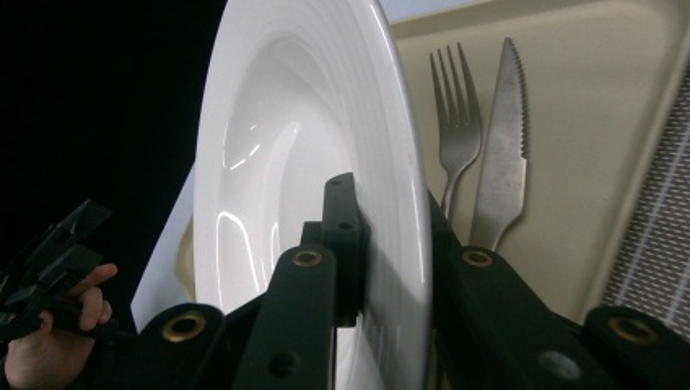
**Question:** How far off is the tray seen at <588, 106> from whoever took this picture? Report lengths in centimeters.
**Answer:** Roughly 14.0cm.

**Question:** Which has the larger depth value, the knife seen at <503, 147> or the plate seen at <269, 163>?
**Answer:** The plate.

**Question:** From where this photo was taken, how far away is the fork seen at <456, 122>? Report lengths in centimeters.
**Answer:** Roughly 18.6cm.

